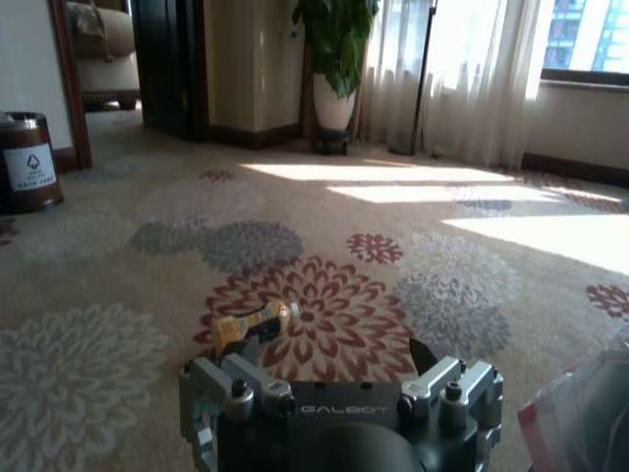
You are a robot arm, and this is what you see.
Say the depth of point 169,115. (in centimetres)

around 251.6 centimetres

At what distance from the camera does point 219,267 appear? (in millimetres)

around 1017 millimetres

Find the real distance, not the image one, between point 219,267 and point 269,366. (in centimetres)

around 39.7 centimetres

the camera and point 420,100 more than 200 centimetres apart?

yes

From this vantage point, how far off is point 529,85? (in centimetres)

around 220.1 centimetres

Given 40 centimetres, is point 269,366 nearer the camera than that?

no

